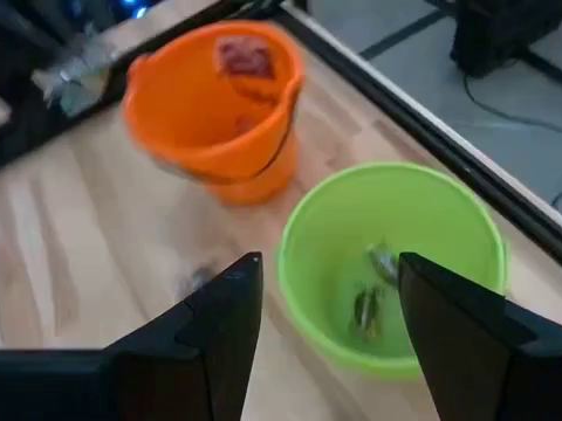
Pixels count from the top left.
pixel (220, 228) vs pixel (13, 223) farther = pixel (13, 223)
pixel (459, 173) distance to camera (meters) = 0.386
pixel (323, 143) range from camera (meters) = 0.452
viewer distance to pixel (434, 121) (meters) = 0.425
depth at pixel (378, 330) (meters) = 0.333
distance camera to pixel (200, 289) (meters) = 0.081
